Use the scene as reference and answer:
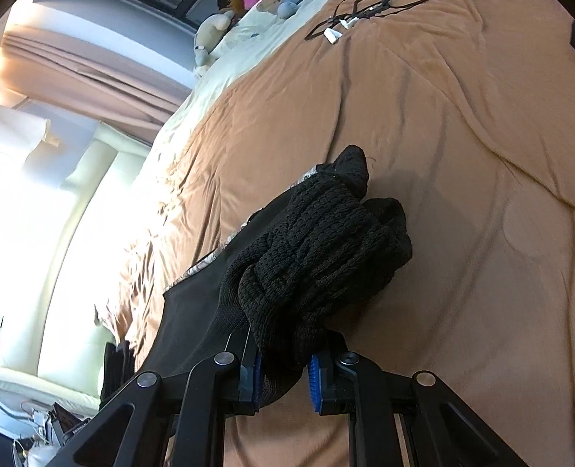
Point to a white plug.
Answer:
(332,35)

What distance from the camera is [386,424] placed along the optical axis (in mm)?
49

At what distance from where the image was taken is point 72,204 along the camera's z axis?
0.93m

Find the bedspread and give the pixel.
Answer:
(475, 213)

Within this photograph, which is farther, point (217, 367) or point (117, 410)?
point (217, 367)

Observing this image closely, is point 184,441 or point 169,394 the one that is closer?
point 184,441

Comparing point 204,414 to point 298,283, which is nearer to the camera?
point 204,414

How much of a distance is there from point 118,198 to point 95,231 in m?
0.22

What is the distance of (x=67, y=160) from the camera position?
3.292ft

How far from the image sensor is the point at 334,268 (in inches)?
3.41

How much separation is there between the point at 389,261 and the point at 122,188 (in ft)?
4.57

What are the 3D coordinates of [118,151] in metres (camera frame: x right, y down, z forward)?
(-0.959, -0.476, 1.218)

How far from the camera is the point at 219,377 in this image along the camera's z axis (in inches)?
2.84

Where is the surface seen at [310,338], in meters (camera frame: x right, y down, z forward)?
(0.009, 0.038, 0.090)

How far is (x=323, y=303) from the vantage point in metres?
0.09

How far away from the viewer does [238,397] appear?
0.07 metres

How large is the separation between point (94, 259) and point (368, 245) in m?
1.19

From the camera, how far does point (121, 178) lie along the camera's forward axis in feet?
3.81
